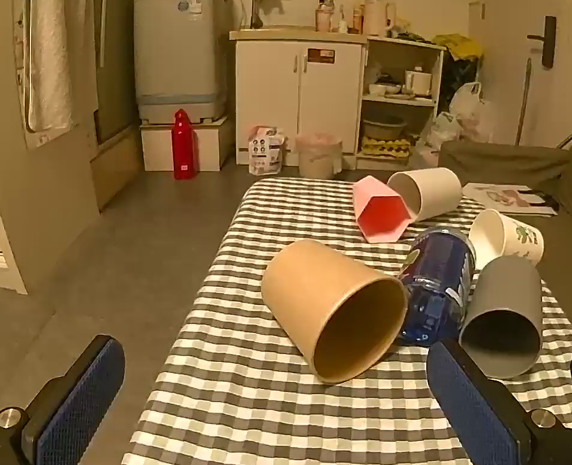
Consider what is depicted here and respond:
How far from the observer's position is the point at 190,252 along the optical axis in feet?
4.439

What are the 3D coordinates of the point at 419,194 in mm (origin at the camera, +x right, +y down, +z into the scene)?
(185, -53, 486)

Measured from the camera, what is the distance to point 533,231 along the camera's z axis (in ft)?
1.246

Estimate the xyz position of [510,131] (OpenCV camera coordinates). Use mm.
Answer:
(1226, -547, 1689)

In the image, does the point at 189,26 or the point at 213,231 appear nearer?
the point at 213,231

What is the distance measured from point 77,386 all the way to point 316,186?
1.802 feet

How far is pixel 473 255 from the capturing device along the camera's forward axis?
1.069ft

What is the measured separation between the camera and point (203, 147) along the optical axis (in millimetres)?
2032

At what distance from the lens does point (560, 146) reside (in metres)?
1.207

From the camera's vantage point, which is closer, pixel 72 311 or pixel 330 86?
pixel 72 311

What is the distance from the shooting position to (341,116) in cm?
203.3

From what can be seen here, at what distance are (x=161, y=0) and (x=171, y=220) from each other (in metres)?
1.206

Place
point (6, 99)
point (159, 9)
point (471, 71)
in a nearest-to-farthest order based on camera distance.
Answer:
point (6, 99) < point (159, 9) < point (471, 71)

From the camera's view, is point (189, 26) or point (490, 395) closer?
point (490, 395)

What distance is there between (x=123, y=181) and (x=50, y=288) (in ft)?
2.976

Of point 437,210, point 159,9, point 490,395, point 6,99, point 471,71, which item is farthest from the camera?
point 471,71

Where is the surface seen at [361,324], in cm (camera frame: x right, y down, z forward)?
(6.3, 7.7, 29.8)

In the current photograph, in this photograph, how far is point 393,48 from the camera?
2002mm

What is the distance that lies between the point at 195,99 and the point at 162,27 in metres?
0.461

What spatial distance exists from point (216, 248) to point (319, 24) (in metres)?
1.443

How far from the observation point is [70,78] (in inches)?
44.03

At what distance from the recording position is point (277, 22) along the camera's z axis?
6.989ft

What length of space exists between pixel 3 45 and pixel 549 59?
7.117ft
